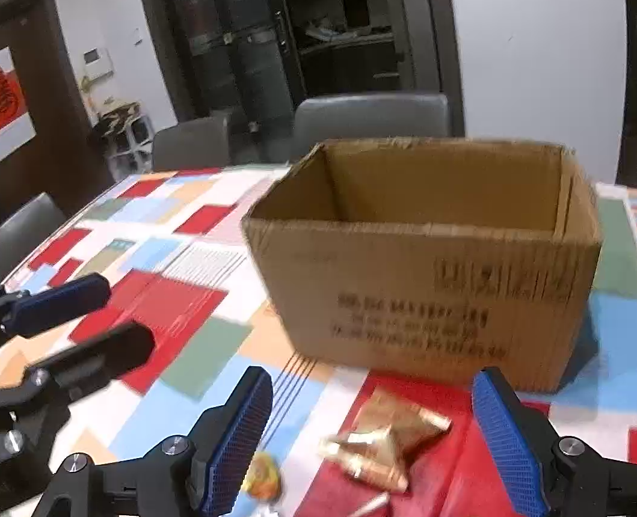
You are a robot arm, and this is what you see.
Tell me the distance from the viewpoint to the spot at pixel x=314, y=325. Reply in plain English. Along the camera's viewing axis, the spot at pixel x=314, y=325 is 29.3 cm out.
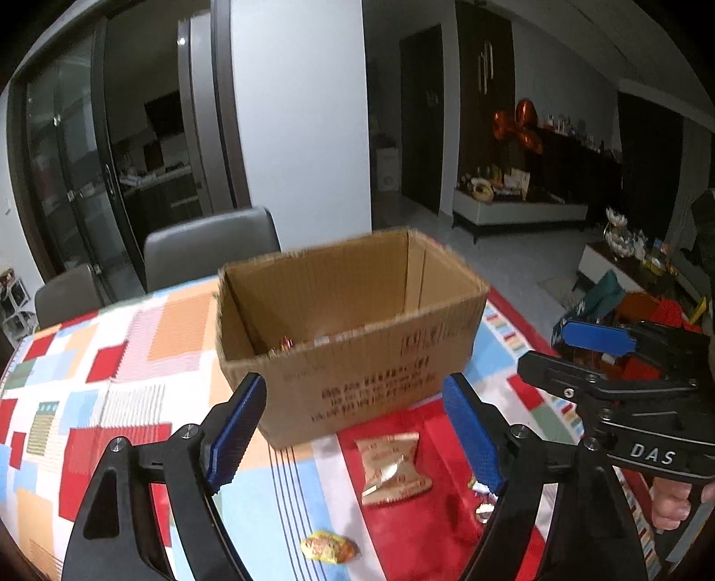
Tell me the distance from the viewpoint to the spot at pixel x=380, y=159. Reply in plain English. Along the camera's viewing axis, the spot at pixel x=380, y=159 is 308.4 cm out.
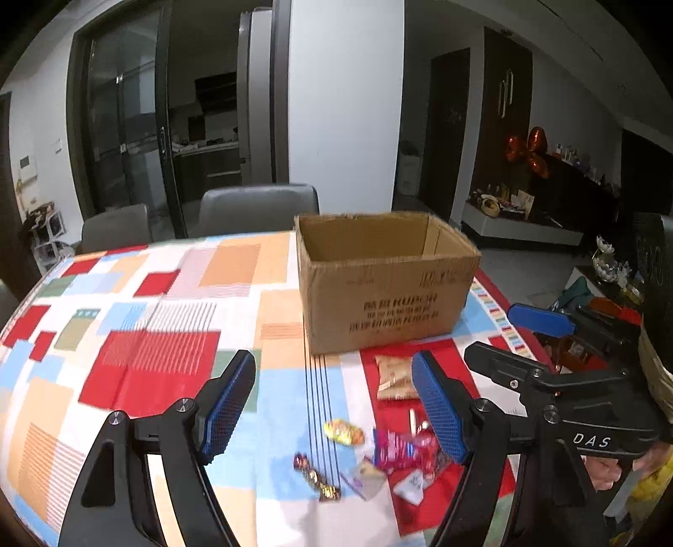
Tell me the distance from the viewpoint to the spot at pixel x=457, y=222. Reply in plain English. Along the camera's viewing axis, the spot at pixel x=457, y=222 is 253.4 cm out.
